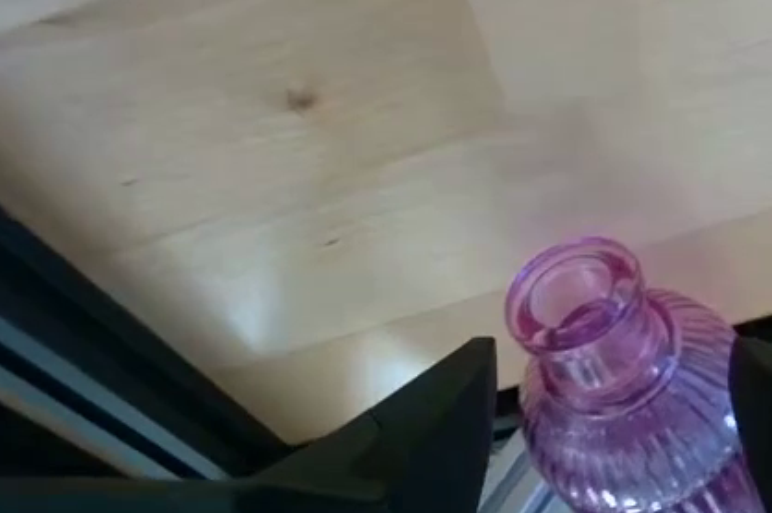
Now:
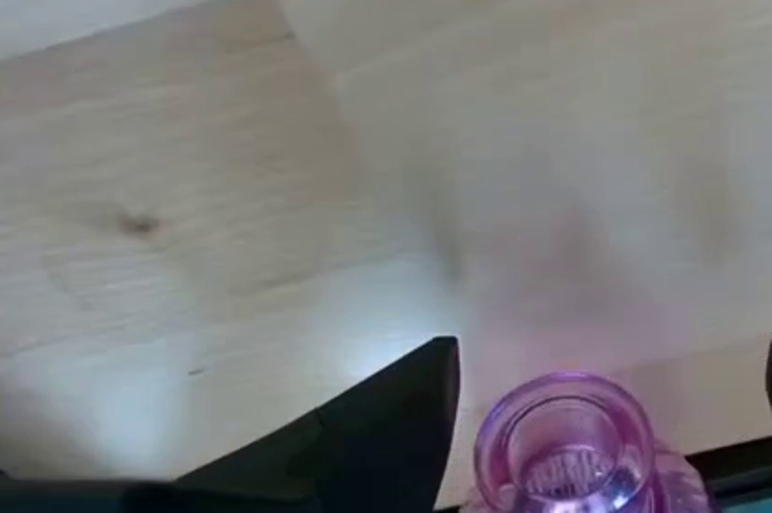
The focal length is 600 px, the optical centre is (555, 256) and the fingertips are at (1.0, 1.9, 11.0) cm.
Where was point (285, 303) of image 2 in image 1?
[398, 177]
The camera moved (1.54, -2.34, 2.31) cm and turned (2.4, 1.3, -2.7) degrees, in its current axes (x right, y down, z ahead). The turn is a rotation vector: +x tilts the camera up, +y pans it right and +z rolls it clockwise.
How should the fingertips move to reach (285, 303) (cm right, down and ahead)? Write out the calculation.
In image 1: (398, 177)
Lens distortion: small
With the camera's turn undone = (398, 177) rotated by (-2.4, -1.3, 2.7) degrees = (387, 194)
Disparity in y = 194 - 303 = -109 px
Pixels from centre = 194 - 256 = -62 px
Depth = (focal length * move down - pixels from centre * move ahead) / disparity = (600 * (-2.34) - (-62) * 2.31) / (-109) = (-1404 - (-143.22)) / (-109) = -1260.78 / (-109) = 11.6 cm
Right of the camera = (x - centre x) * depth / focal length = (285 - 555) * 11.6 / 600 = -5.2 cm
Down from the camera = (y - centre y) * depth / focal length = (303 - 256) * 11.6 / 600 = 0.9 cm
From the fingertips = (right, down, depth) - fingertips = (-5.2, 0.9, 11.6) - (1.0, 1.9, 11.0) = (-6.2, -1.0, 0.6) cm
If I closed now, would that point be between the fingertips? no
